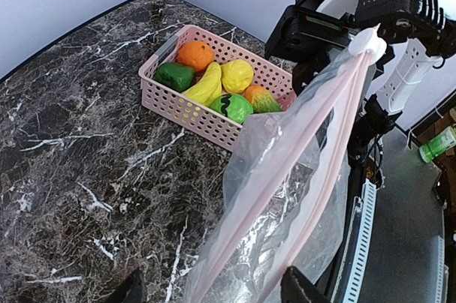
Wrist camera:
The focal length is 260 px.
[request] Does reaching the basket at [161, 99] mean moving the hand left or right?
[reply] left
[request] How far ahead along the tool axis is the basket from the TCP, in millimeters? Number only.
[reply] 361
